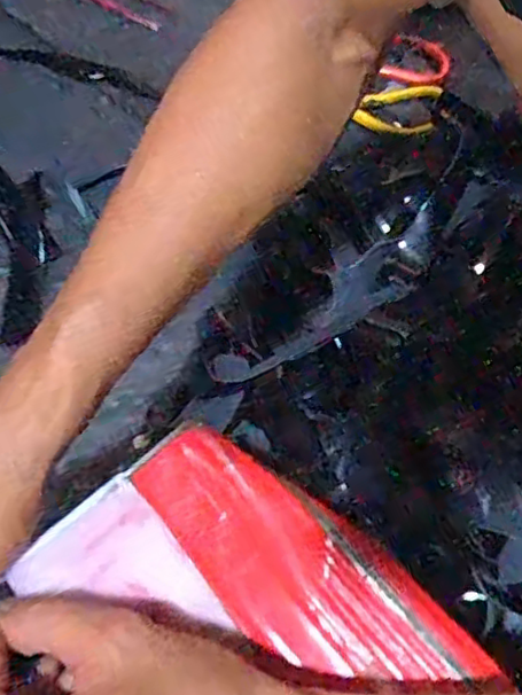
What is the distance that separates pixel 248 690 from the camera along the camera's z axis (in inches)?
11.33

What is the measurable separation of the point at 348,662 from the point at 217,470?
101mm

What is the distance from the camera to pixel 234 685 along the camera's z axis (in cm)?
28.8

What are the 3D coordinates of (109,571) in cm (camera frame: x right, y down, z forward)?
(-6.1, 9.3, 34.4)

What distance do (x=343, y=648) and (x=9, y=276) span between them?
0.433 m

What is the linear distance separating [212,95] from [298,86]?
0.042m

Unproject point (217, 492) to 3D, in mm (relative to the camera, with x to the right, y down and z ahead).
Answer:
(-17, 63, 350)

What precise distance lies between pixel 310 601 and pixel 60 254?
1.362ft

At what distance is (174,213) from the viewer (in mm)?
326

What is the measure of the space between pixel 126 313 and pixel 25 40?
19.63 inches

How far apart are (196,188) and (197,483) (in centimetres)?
13.4

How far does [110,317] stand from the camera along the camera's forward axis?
0.321 meters

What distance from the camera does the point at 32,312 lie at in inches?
25.36

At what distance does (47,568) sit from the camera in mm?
338

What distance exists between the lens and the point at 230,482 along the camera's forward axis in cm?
35.2

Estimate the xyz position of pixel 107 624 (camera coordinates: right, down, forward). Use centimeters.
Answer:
(-5.3, 9.9, 29.8)

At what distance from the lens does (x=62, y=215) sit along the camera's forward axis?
652 millimetres

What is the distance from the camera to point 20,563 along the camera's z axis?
0.335 metres
